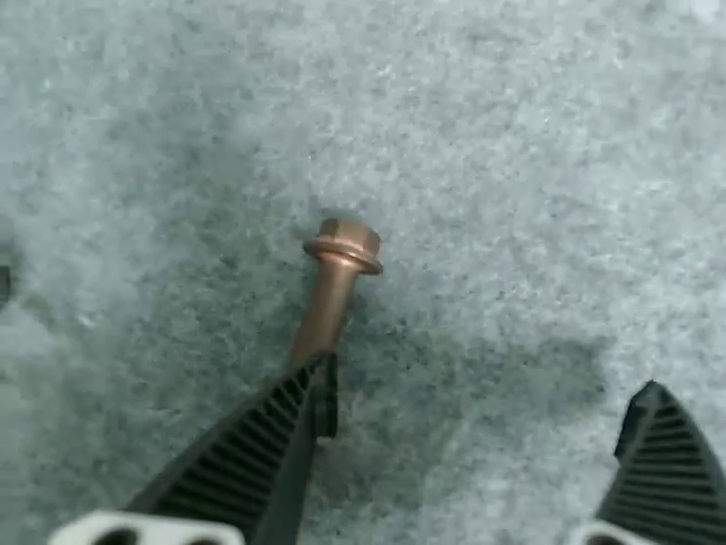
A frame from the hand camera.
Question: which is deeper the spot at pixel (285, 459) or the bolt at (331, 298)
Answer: The bolt at (331, 298).

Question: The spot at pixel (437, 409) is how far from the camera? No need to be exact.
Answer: 12 cm.

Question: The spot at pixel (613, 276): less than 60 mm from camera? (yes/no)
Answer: No.

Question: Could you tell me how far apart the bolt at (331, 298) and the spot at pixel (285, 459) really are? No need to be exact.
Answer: 4 cm.

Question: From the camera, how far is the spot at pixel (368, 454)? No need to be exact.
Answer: 12 cm.

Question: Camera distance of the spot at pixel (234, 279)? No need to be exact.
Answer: 13 cm.

